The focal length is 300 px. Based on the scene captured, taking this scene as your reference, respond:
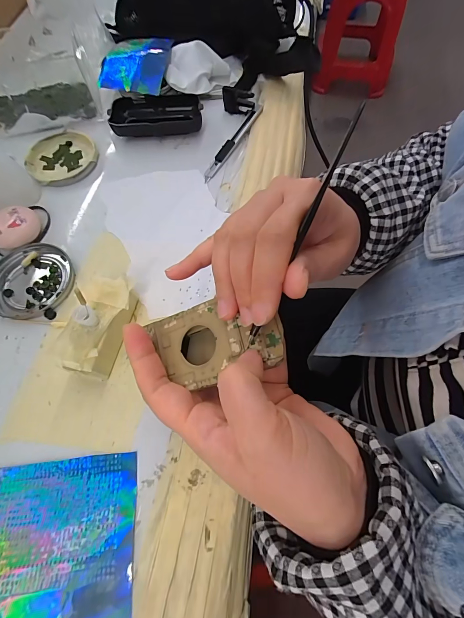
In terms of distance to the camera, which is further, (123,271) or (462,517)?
(123,271)

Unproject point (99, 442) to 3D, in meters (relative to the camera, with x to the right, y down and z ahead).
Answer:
(-0.103, 0.104, 0.240)

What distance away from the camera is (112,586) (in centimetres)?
20.5

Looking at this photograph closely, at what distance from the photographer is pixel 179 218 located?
1.067 ft

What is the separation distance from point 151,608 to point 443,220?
1.061 ft

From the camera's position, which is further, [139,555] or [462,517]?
[139,555]

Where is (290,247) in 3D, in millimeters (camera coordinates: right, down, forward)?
(29, -31, 141)

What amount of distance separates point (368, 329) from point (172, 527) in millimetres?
215

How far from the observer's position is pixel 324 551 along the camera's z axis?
13.9 centimetres

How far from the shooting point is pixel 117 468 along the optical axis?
233 mm

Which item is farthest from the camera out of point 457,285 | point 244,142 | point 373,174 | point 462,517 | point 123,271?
point 244,142

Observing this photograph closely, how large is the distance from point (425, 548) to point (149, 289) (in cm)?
26.4

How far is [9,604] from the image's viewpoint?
8.17 inches

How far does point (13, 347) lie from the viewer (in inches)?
10.81

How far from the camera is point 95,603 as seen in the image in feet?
0.666

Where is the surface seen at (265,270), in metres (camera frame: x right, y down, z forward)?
(0.017, -0.019, 0.143)

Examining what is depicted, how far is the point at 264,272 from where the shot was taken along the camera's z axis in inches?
5.64

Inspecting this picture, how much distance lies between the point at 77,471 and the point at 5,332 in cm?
14.3

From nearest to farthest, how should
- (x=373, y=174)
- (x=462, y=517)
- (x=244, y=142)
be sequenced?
1. (x=462, y=517)
2. (x=373, y=174)
3. (x=244, y=142)

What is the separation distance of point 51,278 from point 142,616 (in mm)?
274

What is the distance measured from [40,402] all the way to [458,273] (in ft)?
1.086

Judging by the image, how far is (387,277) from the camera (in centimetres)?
25.0

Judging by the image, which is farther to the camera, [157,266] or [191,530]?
[157,266]
